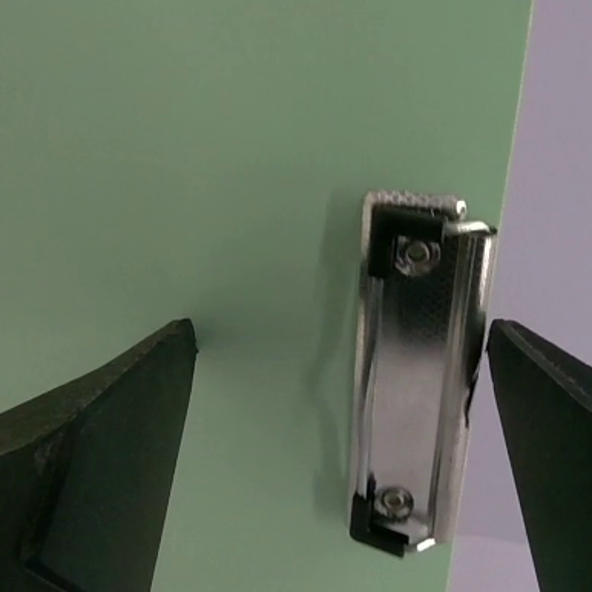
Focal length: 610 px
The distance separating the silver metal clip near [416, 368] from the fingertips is 0.023 metres.
